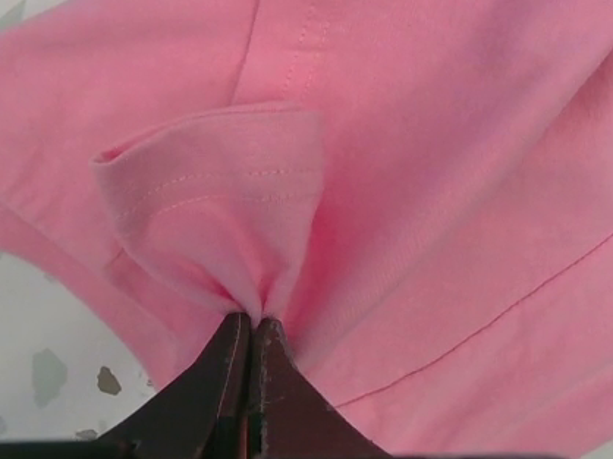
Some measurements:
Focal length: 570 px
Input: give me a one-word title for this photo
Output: laundry
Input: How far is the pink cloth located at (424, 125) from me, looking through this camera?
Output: 18.2 cm.
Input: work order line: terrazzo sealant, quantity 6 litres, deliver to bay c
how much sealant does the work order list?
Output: 6 litres
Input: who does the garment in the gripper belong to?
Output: i can't tell who owns it from this photo.
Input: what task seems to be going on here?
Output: the gripper seems to be pinching a piece of clothing, maybe to fold or move it.
